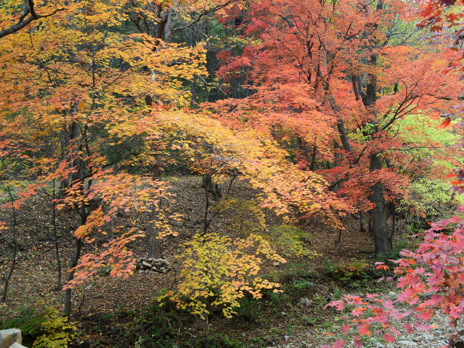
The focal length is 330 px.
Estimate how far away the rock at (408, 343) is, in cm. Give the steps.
Endpoints: (397, 342), (417, 344)
Physical span: about 36.8 cm
Span in pixels = sqrt((417 - 397)^2 + (344 - 342)^2) = 20 px
Distance from the camera = focal length * physical span / span in pixels = 330 * 36.8 / 20 = 607.2 cm
